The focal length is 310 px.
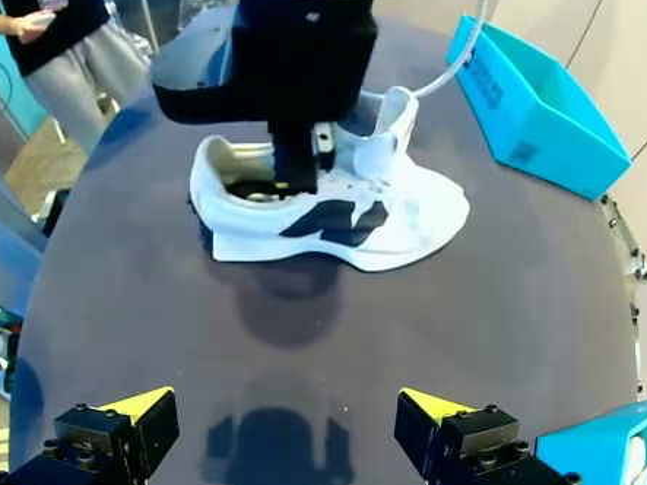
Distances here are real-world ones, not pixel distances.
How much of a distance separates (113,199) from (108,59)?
88.9 centimetres

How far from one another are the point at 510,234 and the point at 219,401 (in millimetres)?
413

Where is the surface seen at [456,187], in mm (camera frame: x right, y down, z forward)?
(151, -65, 323)

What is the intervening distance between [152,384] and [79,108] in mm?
1020

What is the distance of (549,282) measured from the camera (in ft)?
1.146

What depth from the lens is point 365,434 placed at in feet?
0.792

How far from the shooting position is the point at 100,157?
36.6 cm

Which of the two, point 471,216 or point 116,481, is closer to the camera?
point 116,481

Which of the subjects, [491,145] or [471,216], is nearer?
[471,216]

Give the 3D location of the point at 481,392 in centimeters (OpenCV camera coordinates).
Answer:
(17.5, 15.2, 27.0)

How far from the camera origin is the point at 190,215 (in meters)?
0.330

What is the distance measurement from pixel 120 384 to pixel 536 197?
63.2cm

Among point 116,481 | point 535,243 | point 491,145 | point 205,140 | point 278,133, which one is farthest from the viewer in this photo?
point 491,145

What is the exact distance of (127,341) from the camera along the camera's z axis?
253 mm

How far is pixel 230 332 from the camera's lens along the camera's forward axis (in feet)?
0.896

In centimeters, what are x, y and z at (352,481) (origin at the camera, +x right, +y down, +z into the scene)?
(3.4, 21.4, 21.8)

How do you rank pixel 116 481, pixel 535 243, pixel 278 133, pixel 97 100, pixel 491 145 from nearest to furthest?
1. pixel 116 481
2. pixel 278 133
3. pixel 535 243
4. pixel 491 145
5. pixel 97 100

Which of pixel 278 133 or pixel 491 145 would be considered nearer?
pixel 278 133

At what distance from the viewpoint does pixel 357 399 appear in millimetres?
257

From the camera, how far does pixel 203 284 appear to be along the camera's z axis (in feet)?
0.962

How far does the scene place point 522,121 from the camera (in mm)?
367

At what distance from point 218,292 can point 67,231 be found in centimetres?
24.0

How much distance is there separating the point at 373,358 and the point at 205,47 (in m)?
0.284
